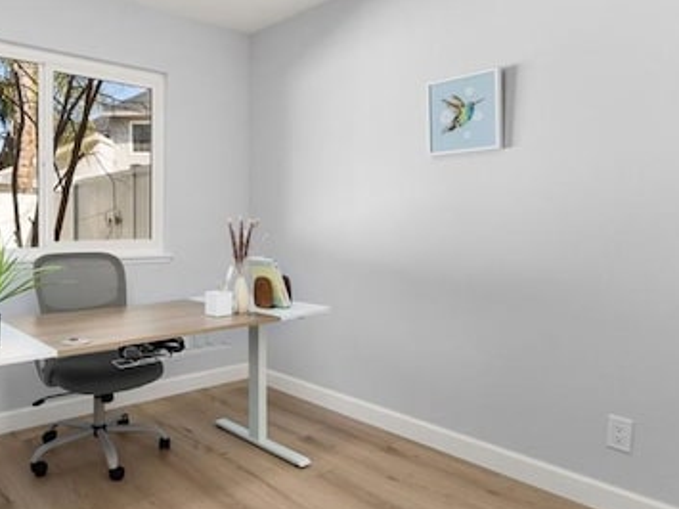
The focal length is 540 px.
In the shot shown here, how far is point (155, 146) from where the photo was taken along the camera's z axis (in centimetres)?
343

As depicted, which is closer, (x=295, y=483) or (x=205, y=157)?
(x=295, y=483)

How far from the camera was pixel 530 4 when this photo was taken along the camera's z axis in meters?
2.49

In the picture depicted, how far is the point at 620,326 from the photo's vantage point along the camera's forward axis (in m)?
2.35

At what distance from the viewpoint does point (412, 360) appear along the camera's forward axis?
9.89 feet

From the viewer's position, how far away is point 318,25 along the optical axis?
3.39 m

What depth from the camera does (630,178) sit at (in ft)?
7.47

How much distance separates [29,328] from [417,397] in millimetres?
1964

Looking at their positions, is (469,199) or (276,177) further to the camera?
(276,177)

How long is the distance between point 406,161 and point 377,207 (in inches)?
12.4

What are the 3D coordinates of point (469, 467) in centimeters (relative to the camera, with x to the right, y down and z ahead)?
(59, 100, 274)

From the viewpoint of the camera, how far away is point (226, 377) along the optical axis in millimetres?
3821

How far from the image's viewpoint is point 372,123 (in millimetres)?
3128

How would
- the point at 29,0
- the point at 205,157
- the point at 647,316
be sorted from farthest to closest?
1. the point at 205,157
2. the point at 29,0
3. the point at 647,316

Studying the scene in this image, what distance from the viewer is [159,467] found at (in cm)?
250

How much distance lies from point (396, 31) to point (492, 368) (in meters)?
1.83

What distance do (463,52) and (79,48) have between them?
2.17 m

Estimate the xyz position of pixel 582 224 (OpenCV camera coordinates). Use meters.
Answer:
(0.99, -0.13, 2.41)

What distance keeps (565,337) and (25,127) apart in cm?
298

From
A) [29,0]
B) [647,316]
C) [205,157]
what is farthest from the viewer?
[205,157]

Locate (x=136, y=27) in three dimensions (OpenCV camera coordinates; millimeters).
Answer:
(-1303, -1454, 3200)

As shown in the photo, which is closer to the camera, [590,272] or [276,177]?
[590,272]

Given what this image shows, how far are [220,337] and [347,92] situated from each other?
1.90 meters
